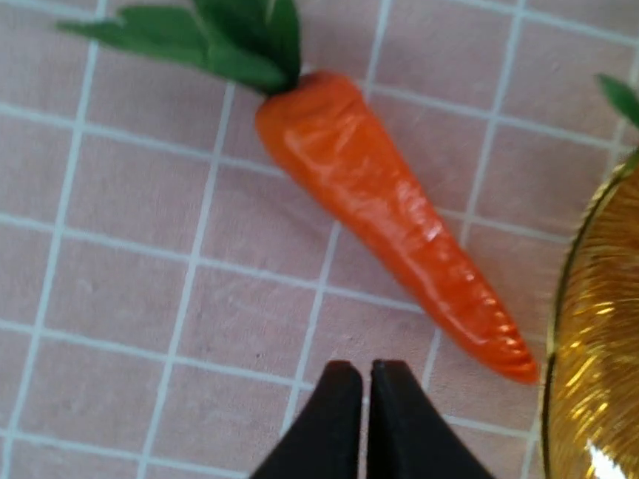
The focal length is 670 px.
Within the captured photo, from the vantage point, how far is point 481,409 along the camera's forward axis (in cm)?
27.3

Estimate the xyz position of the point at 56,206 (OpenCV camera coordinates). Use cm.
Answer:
(-10.0, -1.3, 26.2)

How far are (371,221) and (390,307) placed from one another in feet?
0.148

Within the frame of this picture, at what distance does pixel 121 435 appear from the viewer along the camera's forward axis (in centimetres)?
26.8

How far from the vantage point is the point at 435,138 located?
266 millimetres

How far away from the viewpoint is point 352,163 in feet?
0.781

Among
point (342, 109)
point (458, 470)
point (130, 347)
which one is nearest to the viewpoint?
point (458, 470)

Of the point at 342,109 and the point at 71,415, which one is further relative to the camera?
the point at 71,415

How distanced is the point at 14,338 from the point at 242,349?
8.6 cm

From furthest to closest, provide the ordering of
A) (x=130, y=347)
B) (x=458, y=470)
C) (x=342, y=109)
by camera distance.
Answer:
(x=130, y=347) > (x=342, y=109) > (x=458, y=470)

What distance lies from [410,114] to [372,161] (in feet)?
0.126

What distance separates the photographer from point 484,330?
0.249 m

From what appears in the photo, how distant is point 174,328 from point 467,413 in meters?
0.124

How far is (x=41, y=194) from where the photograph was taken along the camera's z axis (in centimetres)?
26.1

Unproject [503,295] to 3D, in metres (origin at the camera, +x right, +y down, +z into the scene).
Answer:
(0.076, 0.023, 0.271)

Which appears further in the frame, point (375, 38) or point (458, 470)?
point (375, 38)

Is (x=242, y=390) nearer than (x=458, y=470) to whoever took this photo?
No

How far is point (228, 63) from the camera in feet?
0.818

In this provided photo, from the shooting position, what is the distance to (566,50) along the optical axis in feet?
0.877

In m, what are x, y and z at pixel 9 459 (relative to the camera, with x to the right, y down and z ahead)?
(-0.120, 0.086, 0.267)

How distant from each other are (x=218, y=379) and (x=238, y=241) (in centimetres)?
5.6

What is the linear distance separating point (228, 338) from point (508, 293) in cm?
11.5

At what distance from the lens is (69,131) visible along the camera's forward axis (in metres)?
0.261
